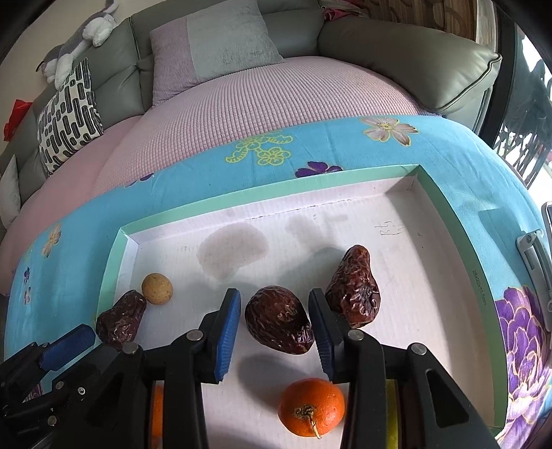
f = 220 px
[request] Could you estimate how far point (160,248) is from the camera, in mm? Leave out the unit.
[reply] 185
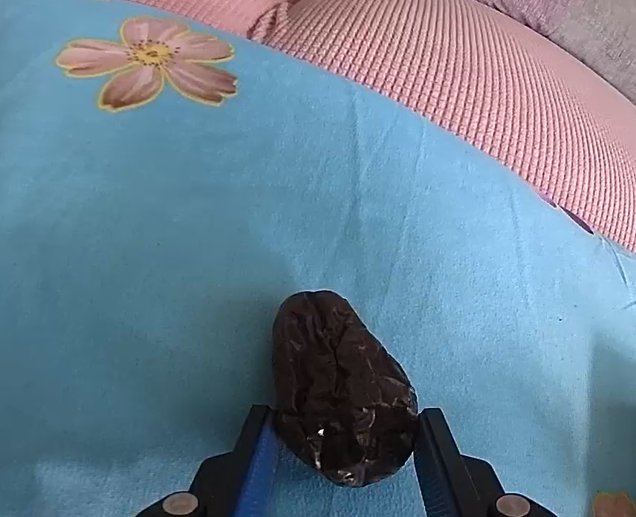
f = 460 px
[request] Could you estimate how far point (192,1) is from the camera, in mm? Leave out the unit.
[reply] 291
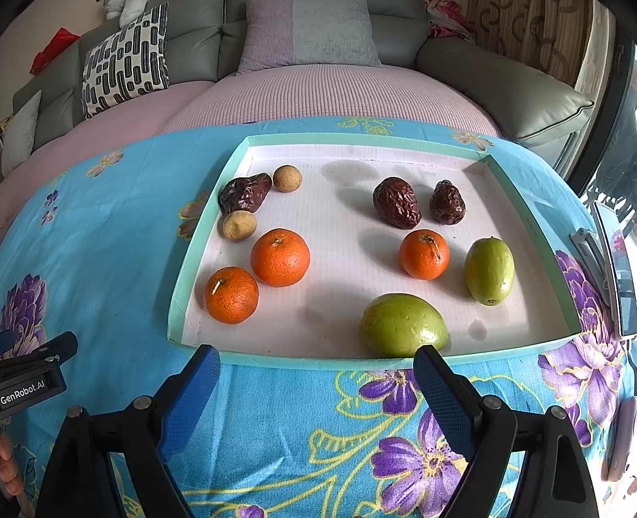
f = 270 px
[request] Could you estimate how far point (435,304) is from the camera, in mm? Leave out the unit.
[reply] 169
